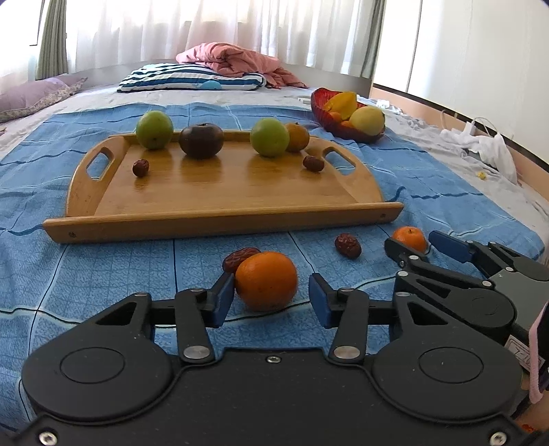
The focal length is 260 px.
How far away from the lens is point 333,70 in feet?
5.471

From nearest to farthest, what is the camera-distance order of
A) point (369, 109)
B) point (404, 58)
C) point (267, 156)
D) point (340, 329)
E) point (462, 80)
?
point (340, 329)
point (267, 156)
point (369, 109)
point (462, 80)
point (404, 58)

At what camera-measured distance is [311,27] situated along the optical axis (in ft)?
4.731

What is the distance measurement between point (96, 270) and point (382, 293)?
230 mm

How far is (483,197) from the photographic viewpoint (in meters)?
0.417

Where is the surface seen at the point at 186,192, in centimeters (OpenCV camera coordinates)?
(-9.5, -2.6, 27.0)

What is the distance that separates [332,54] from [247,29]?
64.9cm

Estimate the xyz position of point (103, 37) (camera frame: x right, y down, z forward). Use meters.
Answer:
(-1.105, -1.161, 1.070)

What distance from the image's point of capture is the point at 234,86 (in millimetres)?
1047

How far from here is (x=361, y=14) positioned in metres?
1.425

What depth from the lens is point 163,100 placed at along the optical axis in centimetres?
78.5

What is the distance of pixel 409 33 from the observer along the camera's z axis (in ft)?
3.727

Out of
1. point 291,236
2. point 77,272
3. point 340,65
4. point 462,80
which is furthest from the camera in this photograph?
point 340,65

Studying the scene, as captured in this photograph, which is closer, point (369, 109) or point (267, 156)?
point (267, 156)

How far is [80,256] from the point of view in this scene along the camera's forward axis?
17.2cm

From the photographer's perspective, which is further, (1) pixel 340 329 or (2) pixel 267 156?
(2) pixel 267 156

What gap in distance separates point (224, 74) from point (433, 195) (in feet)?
3.396

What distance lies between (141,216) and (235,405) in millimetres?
185

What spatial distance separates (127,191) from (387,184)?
357mm

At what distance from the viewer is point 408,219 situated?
28.1cm

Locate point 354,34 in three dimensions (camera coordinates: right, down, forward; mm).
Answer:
(620, -1383, 1518)

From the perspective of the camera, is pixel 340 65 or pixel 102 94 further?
pixel 340 65

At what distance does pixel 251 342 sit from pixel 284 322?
2.7cm
